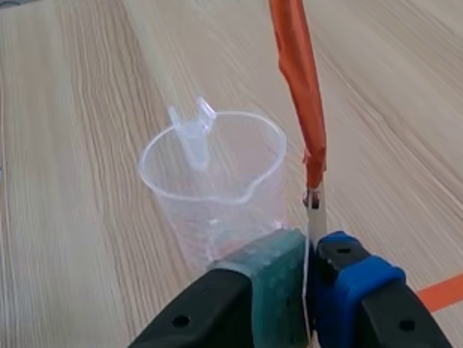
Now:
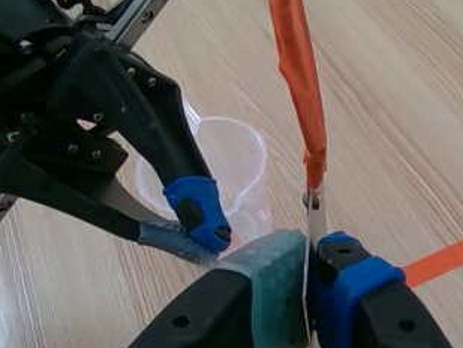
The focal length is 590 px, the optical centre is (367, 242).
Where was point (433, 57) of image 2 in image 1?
out of view
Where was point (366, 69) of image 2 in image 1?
[393, 95]
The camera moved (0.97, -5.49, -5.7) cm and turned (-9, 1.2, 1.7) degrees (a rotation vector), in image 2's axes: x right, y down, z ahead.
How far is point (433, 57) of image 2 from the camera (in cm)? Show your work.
Match in image 1: out of view, so can't triangulate
Estimated depth ≈ 60.3 cm
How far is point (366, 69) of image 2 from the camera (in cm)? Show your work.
Match in image 1: (393, 95)
Lens distortion: small
Corrected for the turn = (393, 95) rotated by (9, -1.2, -1.7) degrees = (376, -9)
Disparity in y = -9 − 69 = -78 px
Pixels from centre = -9 − 242 = -251 px
Depth = (focal length × move down − pixels from centre × move ahead) / disparity = (590 × (-5.49) − (-251) × (-5.7)) / (-78) = (-3239.1 − 1430.7) / (-78) = -4669.8 / (-78) = 59.9 cm
